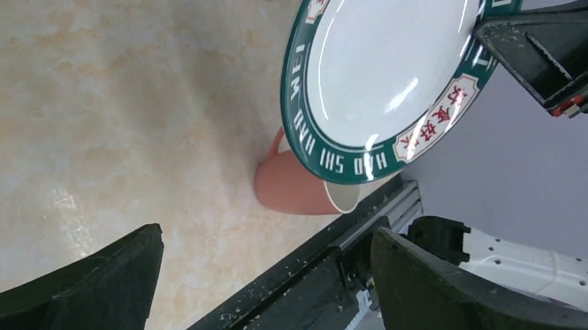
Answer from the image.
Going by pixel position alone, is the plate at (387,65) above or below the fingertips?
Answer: The plate at (387,65) appears above the fingertips in the 2D image.
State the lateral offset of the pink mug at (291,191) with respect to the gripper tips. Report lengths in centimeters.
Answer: Maybe 3.0 centimeters to the right.
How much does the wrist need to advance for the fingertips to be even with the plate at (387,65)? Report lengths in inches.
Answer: The plate at (387,65) is 6.3 inches ahead.
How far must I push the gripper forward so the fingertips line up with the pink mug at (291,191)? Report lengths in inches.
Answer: The pink mug at (291,191): 7.1 inches.
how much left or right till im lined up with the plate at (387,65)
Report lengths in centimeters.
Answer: That's 8.8 centimeters to the right.
